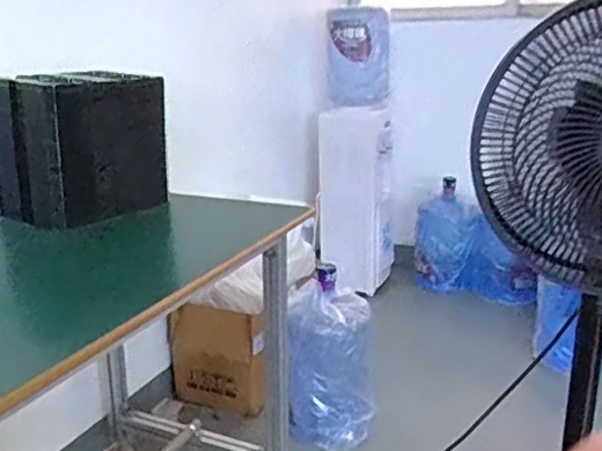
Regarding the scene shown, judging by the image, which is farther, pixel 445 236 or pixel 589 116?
pixel 445 236

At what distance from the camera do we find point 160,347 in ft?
6.61

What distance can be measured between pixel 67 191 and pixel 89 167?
65mm

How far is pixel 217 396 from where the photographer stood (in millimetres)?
2020

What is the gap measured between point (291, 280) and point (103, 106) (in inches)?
38.35

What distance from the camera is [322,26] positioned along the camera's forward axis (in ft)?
7.13

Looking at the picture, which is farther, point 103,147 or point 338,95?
point 338,95

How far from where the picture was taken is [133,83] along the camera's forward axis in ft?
4.14

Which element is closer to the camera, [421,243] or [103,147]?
[103,147]

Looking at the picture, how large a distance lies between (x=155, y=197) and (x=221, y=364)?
2.441ft

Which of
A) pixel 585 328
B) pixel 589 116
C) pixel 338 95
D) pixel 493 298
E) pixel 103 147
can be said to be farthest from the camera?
pixel 493 298

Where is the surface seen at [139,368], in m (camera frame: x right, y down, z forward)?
(-0.514, 0.455, 2.044)

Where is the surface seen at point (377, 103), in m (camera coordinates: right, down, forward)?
(0.279, -0.444, 2.376)

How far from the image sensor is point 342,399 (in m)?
1.81

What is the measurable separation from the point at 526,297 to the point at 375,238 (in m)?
0.64

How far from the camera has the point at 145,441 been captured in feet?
5.80

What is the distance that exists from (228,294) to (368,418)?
0.54m

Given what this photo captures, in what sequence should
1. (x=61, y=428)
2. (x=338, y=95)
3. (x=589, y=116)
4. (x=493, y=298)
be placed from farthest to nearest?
(x=493, y=298) > (x=338, y=95) > (x=61, y=428) > (x=589, y=116)

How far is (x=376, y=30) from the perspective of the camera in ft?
6.80

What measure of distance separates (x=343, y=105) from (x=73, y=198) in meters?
1.32

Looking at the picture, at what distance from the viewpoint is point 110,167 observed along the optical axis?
1.30 metres

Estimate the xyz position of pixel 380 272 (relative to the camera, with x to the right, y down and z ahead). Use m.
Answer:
(0.342, 0.203, 2.830)

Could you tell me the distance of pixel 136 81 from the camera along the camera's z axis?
4.148ft
